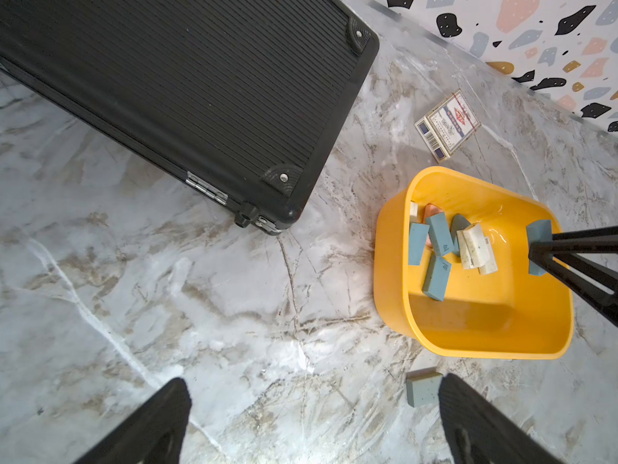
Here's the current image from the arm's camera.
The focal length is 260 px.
dist the spot at (x=52, y=215) to the black case at (x=168, y=101): 117 mm.
the desk at (x=149, y=302) depth value: 204 mm.
range to the black case at (x=168, y=101): 179 mm.
Euclidean distance the spot at (x=230, y=256) to the desk at (x=149, y=302): 69 mm.
